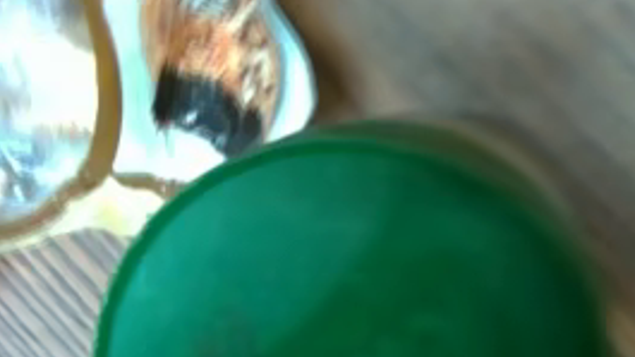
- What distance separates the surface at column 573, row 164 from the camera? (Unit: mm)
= 163
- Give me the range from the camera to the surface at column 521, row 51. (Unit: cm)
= 16.3
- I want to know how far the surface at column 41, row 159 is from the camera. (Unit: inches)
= 6.7
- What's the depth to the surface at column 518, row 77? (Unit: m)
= 0.164
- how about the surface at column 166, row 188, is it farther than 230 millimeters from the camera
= no
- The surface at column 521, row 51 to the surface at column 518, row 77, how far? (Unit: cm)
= 0.6
